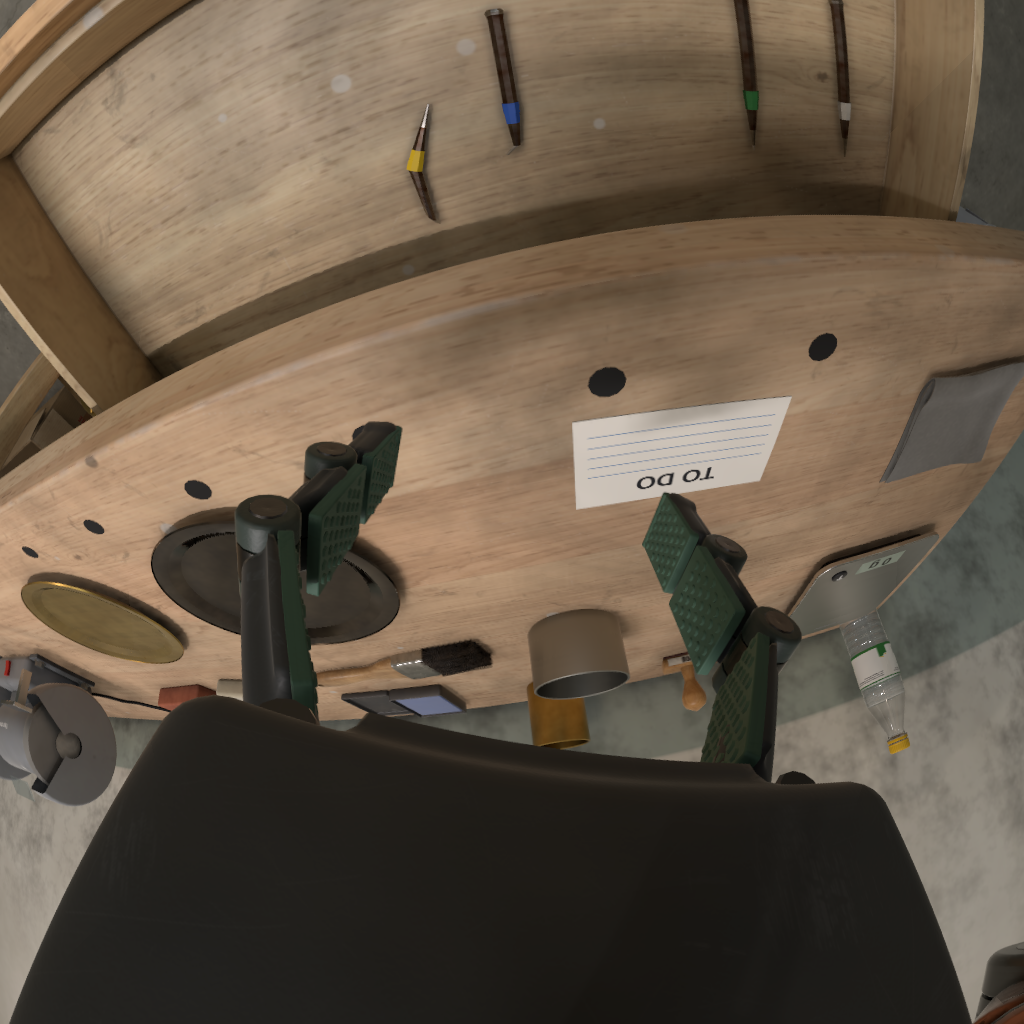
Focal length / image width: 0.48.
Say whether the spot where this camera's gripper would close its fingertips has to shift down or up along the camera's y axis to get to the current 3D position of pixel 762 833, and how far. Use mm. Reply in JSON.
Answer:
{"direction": "down", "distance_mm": 37}

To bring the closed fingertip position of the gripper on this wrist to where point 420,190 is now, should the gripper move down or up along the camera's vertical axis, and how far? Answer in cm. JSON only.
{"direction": "up", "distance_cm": 20.3}

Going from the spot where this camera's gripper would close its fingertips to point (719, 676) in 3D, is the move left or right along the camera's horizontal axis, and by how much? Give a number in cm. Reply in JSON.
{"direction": "right", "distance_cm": 5.1}

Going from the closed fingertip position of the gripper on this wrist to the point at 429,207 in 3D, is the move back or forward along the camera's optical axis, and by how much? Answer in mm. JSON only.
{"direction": "forward", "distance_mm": 106}

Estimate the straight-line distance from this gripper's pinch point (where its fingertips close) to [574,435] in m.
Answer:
0.094

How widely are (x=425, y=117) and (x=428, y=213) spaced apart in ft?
0.220

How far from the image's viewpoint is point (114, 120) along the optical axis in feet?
0.568

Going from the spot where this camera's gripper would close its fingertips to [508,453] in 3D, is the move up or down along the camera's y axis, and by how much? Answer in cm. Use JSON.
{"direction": "up", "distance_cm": 2.8}

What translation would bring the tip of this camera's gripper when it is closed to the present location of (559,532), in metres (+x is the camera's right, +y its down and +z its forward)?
(0.026, 0.016, 0.157)

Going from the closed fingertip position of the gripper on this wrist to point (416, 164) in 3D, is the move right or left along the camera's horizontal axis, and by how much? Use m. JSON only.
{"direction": "left", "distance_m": 0.065}

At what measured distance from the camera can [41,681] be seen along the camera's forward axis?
0.495m

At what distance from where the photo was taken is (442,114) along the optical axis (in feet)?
0.758

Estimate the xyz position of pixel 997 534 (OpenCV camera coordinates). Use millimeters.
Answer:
(940, 44, 621)

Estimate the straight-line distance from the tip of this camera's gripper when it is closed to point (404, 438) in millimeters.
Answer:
100

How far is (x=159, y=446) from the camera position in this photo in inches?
8.71

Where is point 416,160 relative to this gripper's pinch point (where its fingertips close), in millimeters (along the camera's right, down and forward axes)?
(-65, -216, 78)

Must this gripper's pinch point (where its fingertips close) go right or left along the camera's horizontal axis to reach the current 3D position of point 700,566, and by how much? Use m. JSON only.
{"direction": "right", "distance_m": 0.051}

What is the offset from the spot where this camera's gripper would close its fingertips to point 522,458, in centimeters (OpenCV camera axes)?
(0.0, -2.6, 9.4)
